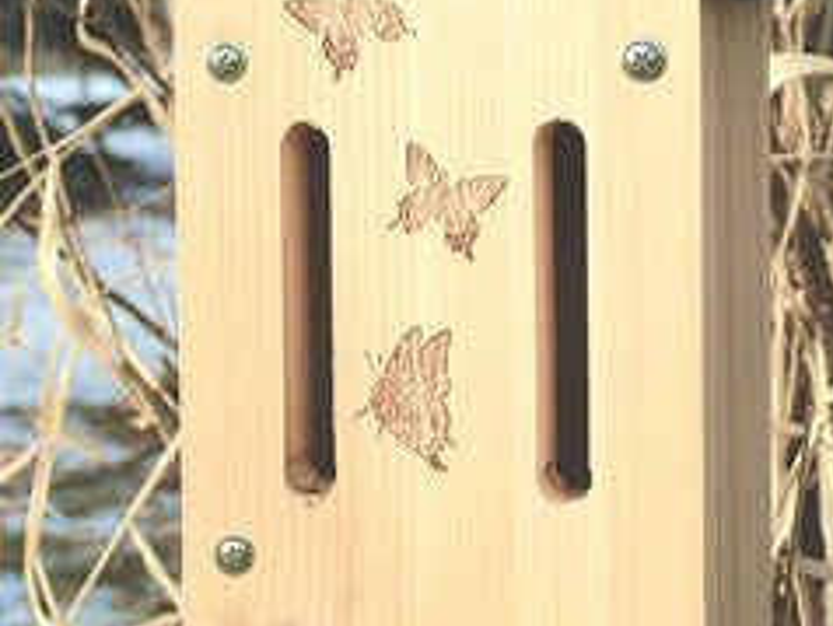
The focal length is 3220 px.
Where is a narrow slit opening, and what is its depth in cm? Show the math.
Pixel: (561, 309)
Edges: (558, 124), (565, 498)
Apparent span = √((565 - 558)² + (498 - 124)²) = 374 px
Actual span ≈ 9.6 cm
Depth = focal length × actual span / apparent span = 3220 × 9.6 / 374 = 82.7 cm
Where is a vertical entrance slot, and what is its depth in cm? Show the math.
Pixel: (306, 309)
Edges: (306, 124), (309, 494)
Apparent span = √((309 - 306)² + (494 - 124)²) = 370 px
Actual span ≈ 8.9 cm
Depth = focal length × actual span / apparent span = 3220 × 8.9 / 370 = 77.5 cm
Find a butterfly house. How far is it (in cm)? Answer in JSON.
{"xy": [460, 155], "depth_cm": 73.9}
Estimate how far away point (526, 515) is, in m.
0.742
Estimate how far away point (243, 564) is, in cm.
76.3
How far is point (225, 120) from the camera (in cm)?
75.8
